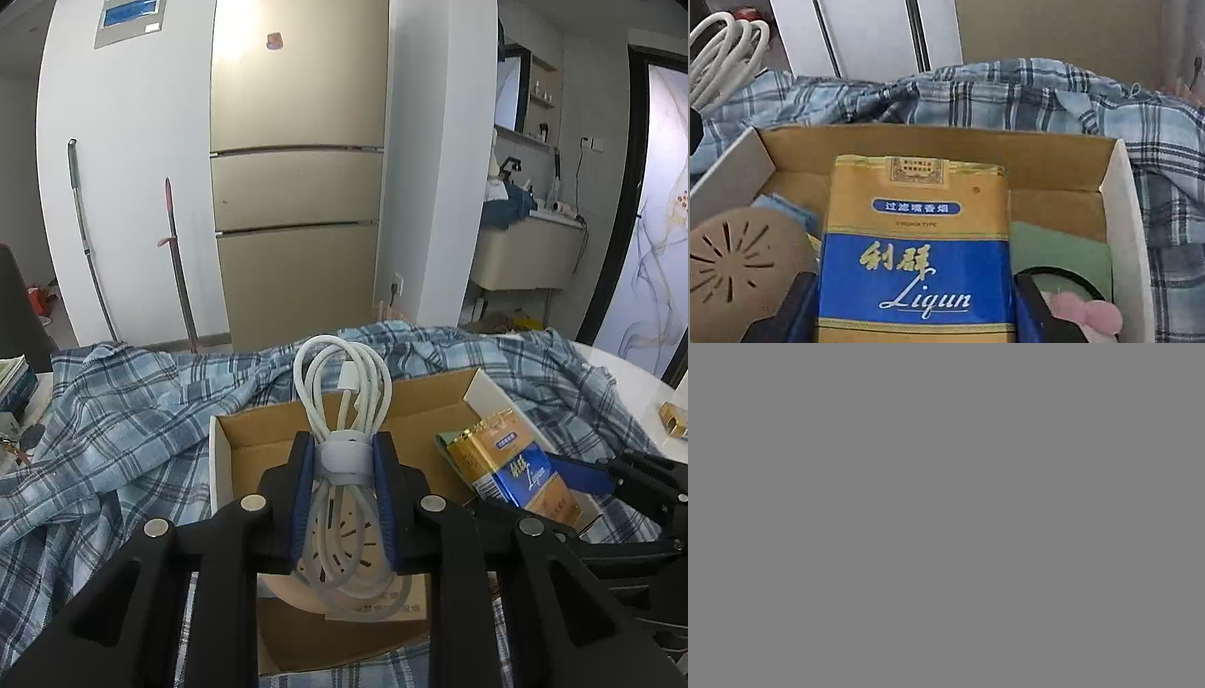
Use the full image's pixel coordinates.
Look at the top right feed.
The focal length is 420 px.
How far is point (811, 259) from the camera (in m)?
0.186
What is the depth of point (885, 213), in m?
0.119
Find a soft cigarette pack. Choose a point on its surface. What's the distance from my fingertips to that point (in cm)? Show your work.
Where the fingertips would meet: pixel (912, 290), depth ≈ 12.9 cm
Soft cigarette pack: pixel (915, 306), depth ≈ 10.5 cm
Ahead = object depth - fingertip depth = 10.5 - 12.9 = -2.4 cm
Right of the fingertips ≈ 0.1 cm
Down from the fingertips ≈ -0.3 cm
Straight-line distance = √(ahead² + right² + down²) = √((-2.4)² + 0.1² + (-0.3)²) = 2.4 cm
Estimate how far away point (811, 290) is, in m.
0.107
